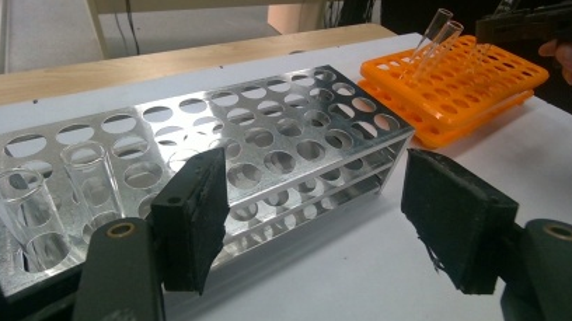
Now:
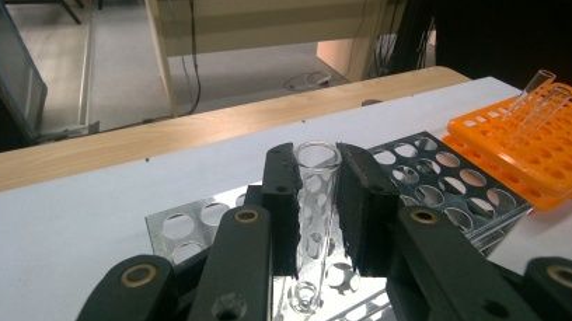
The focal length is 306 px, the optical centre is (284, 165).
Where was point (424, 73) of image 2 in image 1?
[355, 29]
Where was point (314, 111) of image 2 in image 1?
[238, 60]
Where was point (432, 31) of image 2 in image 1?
[377, 0]
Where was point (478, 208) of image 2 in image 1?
[362, 129]
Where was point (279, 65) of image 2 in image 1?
[228, 30]
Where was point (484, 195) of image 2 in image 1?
[370, 119]
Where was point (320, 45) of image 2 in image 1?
[270, 11]
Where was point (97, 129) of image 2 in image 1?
hidden
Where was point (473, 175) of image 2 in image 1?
[364, 103]
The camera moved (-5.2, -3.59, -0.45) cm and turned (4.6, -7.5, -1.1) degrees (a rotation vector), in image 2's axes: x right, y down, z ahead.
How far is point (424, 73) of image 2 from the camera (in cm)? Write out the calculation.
In image 1: (355, 29)
Lens distortion: small
Without the rotation = (355, 29) rotated by (-4.6, 7.5, 1.1) degrees = (398, 55)
Disparity in x = 398 - 424 = -26 px
Pixels from centre = 398 - 284 = 114 px
Depth = (focal length · move right - pixels from centre · move ahead) / disparity = (306 · (-5.2) - 114 · (-0.45)) / (-26) = (-1591.2 - (-51.3)) / (-26) = -1539.9 / (-26) = 59.2 cm
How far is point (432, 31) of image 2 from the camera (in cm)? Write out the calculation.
In image 1: (377, 0)
Lens distortion: small
Without the rotation = (377, 0) rotated by (-4.6, 7.5, 1.1) degrees = (421, 25)
Disparity in x = 421 - 432 = -11 px
Pixels from centre = 421 - 284 = 137 px
Depth = (focal length · move right - pixels from centre · move ahead) / disparity = (306 · (-5.2) - 137 · (-0.45)) / (-11) = (-1591.2 - (-61.65)) / (-11) = -1529.55 / (-11) = 139.0 cm
